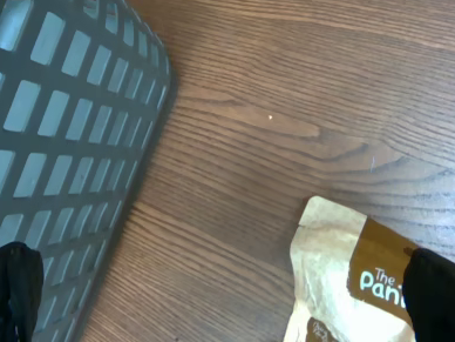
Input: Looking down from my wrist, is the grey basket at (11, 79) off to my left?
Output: Yes.
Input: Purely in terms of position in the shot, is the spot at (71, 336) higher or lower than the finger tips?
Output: Lower.
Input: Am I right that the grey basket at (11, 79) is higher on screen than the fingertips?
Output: Yes.
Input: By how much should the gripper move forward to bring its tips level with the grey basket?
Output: 98 mm.
